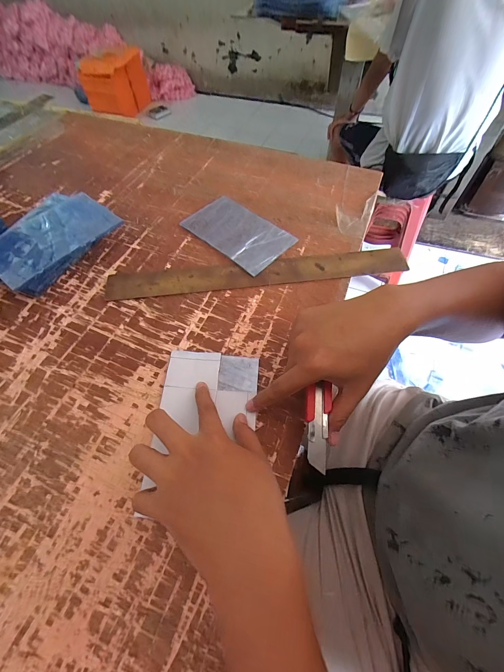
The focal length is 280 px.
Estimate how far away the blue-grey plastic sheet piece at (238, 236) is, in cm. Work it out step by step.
Edges: (180, 223), (297, 240)
Physical size: about 19.3 cm
Size in the image = sqrt((297 - 180)^2 + (240 - 223)^2) = 118 px
Depth = focal length * physical size / size in the image = 280 * 19.3 / 118 = 45.8 cm
